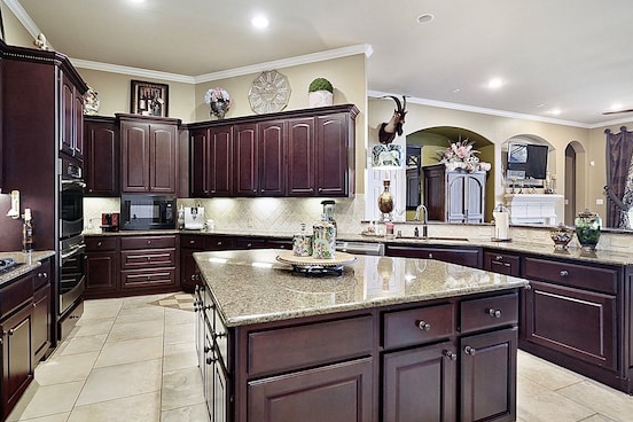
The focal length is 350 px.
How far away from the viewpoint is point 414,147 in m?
7.14

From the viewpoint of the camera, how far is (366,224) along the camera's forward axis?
4706 mm

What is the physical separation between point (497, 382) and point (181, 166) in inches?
192

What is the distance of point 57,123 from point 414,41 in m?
3.94

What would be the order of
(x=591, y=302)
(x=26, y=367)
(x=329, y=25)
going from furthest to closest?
(x=329, y=25) → (x=591, y=302) → (x=26, y=367)

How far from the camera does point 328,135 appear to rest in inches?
177

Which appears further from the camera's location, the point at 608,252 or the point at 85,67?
the point at 85,67

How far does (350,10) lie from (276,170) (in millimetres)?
2093

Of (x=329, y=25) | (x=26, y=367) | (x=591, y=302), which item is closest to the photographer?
(x=26, y=367)

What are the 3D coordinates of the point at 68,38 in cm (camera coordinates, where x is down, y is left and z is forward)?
(-212, 305, 417)

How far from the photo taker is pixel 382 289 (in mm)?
1674

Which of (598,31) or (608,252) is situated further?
(598,31)

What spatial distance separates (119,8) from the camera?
356cm

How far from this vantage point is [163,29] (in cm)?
400

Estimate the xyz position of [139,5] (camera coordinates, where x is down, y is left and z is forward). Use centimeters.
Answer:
(-210, 181, 350)

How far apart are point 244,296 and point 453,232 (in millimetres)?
3425

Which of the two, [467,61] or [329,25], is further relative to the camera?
[467,61]

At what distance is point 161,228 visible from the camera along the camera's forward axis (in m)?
5.33

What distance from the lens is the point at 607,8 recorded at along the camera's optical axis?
3.69 meters

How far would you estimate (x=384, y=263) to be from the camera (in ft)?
8.01

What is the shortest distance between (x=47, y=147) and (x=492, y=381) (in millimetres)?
3614

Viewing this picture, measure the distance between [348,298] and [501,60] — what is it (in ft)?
16.0

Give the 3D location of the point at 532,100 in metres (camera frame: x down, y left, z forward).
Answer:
(-2.10, -4.07, 6.87)
